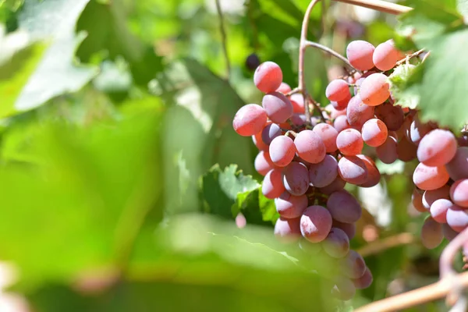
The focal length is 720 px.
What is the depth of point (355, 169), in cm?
41.6
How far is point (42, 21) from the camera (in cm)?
56.0
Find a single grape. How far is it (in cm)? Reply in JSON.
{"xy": [315, 223], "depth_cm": 41.8}
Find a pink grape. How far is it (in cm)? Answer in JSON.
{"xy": [437, 148], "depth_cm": 37.8}
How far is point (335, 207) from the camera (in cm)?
42.5
